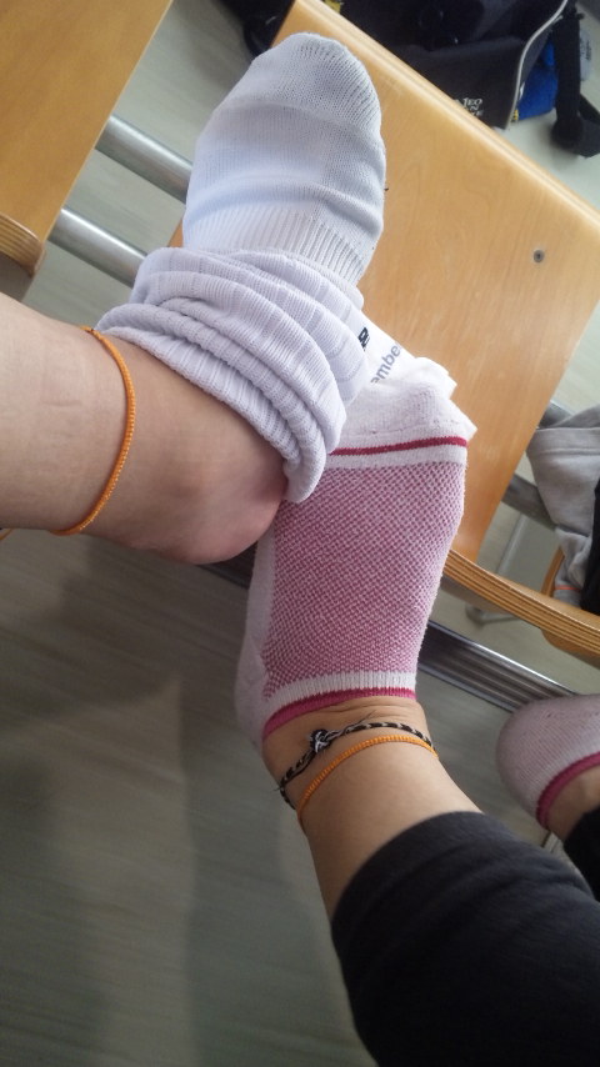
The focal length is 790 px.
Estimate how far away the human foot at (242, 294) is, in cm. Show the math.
Edge pixels: (307, 34), (292, 501)
Physical size ~ 21.8 cm
Size in the image = sqrt((307 - 292)**2 + (501 - 34)**2) = 467 px
Depth = focal length * physical size / size in the image = 790 * 21.8 / 467 = 36.9 cm
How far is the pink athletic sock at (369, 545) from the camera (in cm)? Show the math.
Edge pixels: (392, 345), (293, 718)
Physical size ~ 19.3 cm
Size in the image = sqrt((392 - 293)**2 + (718 - 345)**2) = 386 px
Depth = focal length * physical size / size in the image = 790 * 19.3 / 386 = 39.5 cm
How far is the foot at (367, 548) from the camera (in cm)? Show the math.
Edge pixels: (404, 353), (310, 712)
Physical size ~ 18.5 cm
Size in the image = sqrt((404 - 310)**2 + (712 - 353)**2) = 371 px
Depth = focal length * physical size / size in the image = 790 * 18.5 / 371 = 39.4 cm
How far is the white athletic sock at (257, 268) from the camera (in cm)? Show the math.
Edge pixels: (308, 34), (296, 502)
Physical size ~ 21.9 cm
Size in the image = sqrt((308 - 296)**2 + (502 - 34)**2) = 468 px
Depth = focal length * physical size / size in the image = 790 * 21.9 / 468 = 37.0 cm
